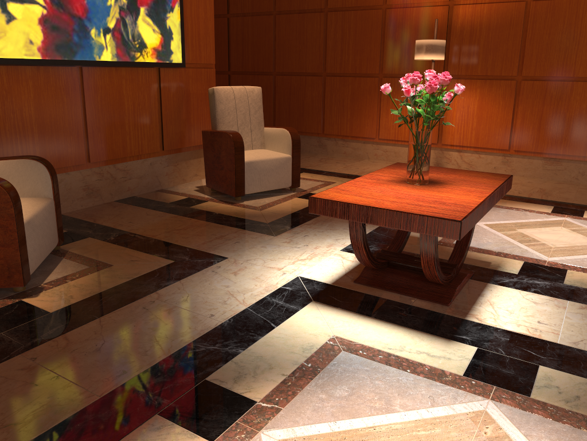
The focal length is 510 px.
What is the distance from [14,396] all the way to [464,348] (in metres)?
1.73

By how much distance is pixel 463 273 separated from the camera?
2.81 meters

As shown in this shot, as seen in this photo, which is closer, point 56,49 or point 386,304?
point 386,304

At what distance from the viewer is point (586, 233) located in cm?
369

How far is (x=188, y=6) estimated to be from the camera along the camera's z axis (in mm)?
4763

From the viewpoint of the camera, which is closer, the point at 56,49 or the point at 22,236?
the point at 22,236

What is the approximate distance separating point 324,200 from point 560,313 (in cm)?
127

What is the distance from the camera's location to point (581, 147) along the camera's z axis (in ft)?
17.4

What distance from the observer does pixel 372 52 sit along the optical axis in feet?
20.6

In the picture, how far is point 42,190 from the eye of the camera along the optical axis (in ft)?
9.98

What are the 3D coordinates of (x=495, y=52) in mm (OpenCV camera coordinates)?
(2207, -1609, 5548)

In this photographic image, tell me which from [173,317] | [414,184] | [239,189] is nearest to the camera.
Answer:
[173,317]

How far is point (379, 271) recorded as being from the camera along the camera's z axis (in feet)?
9.26

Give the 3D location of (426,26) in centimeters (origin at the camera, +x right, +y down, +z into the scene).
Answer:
(154, -201, 588)

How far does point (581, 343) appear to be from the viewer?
7.16ft

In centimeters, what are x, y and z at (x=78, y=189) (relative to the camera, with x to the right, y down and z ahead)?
(-173, -9, 409)

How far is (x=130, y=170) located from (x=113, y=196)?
28 cm

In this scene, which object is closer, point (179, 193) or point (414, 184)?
point (414, 184)

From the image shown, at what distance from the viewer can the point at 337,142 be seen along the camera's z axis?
6863mm

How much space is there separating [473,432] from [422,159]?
1.41 metres

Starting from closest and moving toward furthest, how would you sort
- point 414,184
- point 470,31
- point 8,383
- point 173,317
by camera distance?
point 8,383 < point 173,317 < point 414,184 < point 470,31

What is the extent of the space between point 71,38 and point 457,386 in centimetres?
347

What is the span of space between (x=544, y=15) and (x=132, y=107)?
4.21 m
